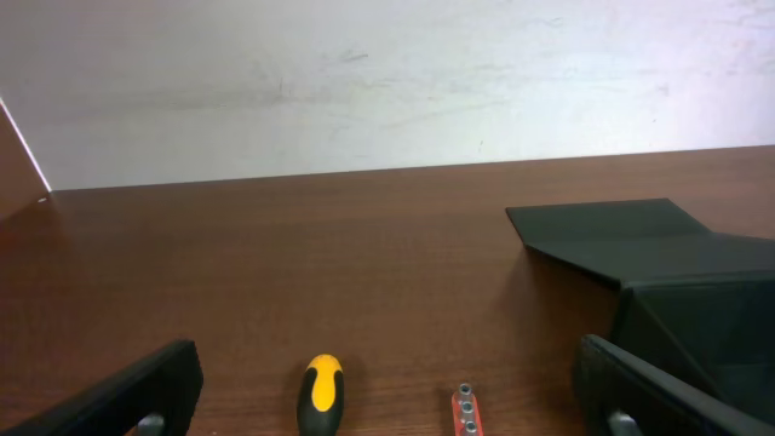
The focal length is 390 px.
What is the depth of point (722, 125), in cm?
60.7
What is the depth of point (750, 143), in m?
0.624
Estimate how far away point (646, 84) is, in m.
0.571
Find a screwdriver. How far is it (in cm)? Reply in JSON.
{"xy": [321, 395], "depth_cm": 24.6}
